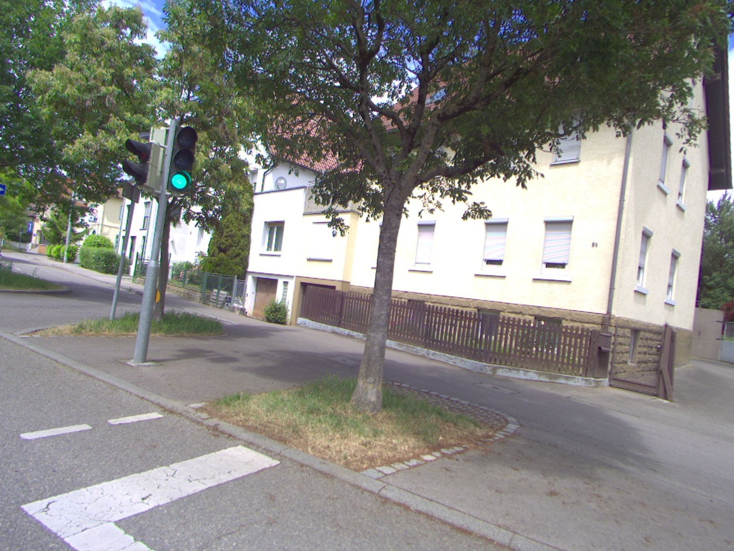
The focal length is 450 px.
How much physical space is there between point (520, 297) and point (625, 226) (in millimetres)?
3237

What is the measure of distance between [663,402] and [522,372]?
308 cm

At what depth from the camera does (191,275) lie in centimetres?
2613

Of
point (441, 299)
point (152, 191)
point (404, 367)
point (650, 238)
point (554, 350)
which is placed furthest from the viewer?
point (441, 299)

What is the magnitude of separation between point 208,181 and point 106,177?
1009 cm

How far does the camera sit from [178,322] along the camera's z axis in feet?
34.2

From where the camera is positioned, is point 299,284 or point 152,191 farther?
point 299,284

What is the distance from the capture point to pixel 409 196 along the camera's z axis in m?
5.50

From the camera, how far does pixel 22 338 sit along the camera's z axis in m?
7.01

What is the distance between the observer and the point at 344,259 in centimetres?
1825

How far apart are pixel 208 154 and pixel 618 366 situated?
35.4 feet

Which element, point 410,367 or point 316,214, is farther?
point 316,214

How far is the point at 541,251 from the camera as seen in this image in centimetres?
1277

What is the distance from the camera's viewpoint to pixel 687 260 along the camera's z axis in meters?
15.9

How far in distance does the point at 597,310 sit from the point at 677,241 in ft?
19.0

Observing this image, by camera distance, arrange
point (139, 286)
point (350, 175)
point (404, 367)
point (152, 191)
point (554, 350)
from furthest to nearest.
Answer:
point (139, 286) → point (554, 350) → point (404, 367) → point (350, 175) → point (152, 191)

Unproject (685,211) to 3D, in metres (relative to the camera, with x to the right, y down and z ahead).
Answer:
(10.87, -2.09, 15.22)

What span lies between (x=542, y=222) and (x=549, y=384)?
4.78m

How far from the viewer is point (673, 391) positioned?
10.0 meters

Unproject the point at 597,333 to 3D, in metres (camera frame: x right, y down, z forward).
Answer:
(5.46, 1.32, 10.58)

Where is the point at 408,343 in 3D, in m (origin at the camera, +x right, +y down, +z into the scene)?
(1.15, 1.78, 12.32)

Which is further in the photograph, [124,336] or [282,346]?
[282,346]

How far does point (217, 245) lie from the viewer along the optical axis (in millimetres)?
22890
